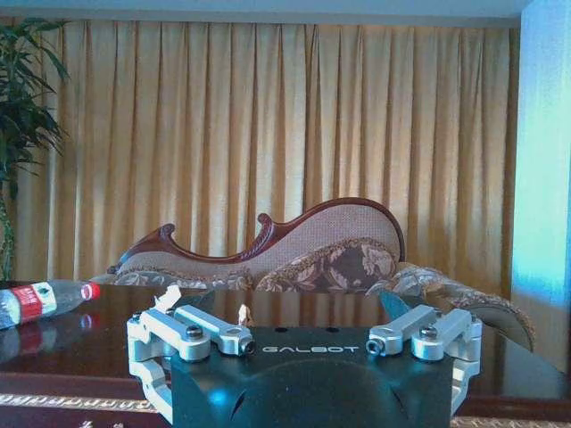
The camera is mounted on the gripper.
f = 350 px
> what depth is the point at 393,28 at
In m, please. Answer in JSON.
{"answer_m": 2.57}
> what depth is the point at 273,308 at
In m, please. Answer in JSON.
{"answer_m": 0.71}
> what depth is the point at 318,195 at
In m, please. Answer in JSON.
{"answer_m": 2.59}
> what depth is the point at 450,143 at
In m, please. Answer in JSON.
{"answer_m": 2.57}
